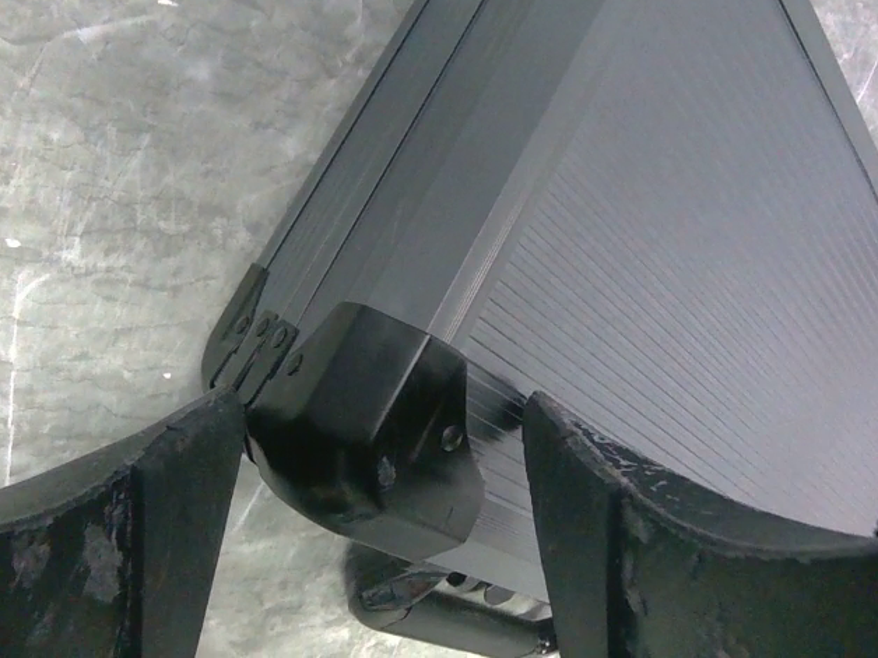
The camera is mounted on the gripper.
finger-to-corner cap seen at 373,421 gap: 25 mm
